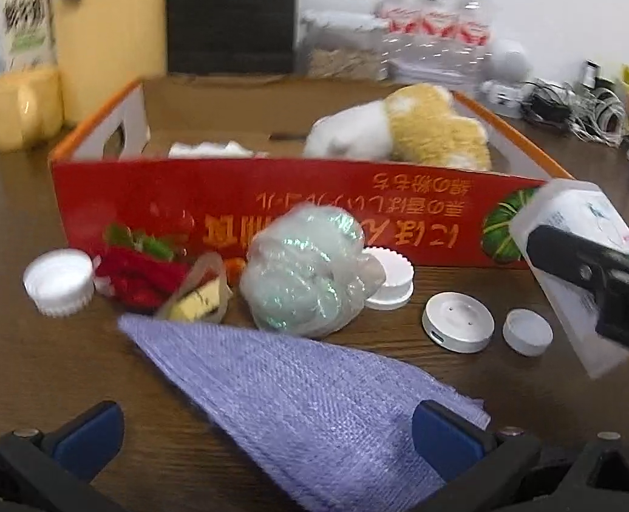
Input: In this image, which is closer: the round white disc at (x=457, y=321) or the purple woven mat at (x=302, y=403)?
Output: purple woven mat
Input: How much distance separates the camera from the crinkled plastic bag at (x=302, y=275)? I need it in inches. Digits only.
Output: 7.5
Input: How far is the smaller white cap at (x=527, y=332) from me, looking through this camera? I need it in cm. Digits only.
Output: 22.8
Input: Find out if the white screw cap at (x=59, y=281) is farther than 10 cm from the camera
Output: Yes
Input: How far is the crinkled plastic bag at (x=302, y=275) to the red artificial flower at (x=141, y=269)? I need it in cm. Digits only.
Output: 7.4
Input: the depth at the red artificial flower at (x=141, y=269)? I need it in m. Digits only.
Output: 0.197
